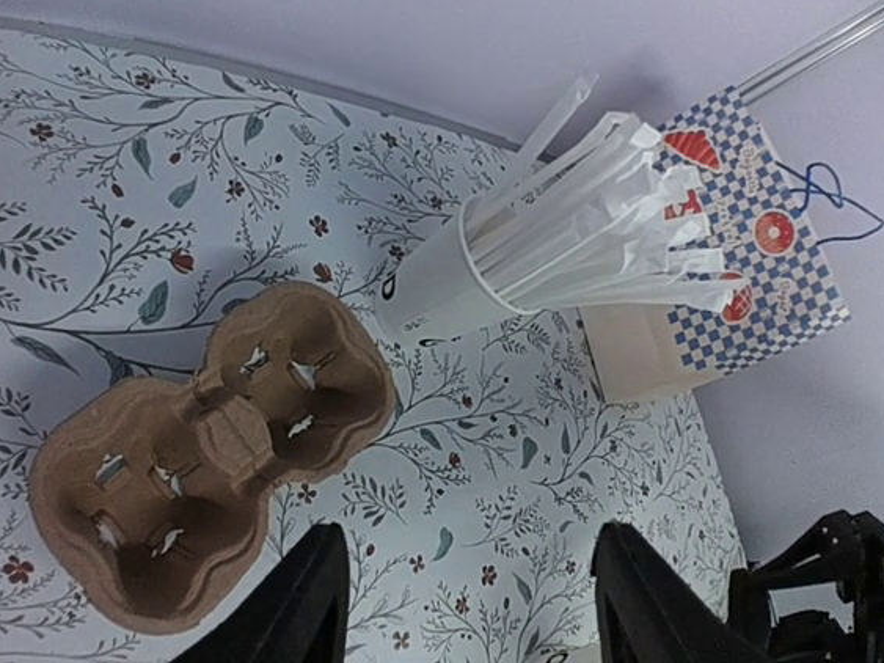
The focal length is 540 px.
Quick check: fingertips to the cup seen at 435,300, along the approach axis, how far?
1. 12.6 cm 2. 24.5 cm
2.
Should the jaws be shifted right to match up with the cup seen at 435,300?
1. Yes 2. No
2.
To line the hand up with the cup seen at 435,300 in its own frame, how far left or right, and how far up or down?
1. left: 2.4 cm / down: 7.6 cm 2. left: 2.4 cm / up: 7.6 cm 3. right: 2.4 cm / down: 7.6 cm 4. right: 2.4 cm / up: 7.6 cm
1.
